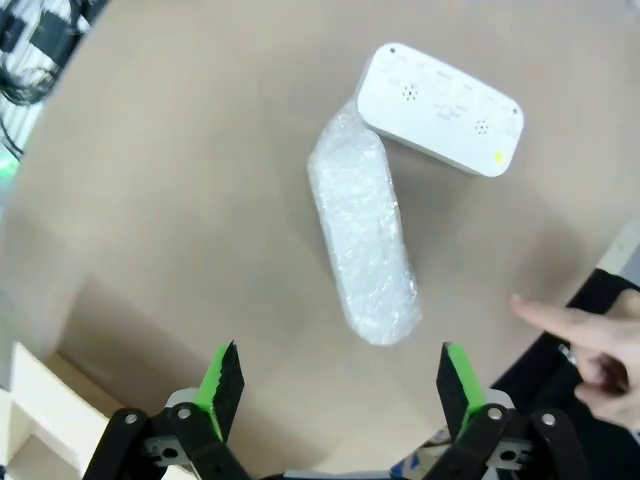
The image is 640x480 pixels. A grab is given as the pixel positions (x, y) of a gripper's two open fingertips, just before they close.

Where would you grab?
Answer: [[310, 125], [405, 185]]

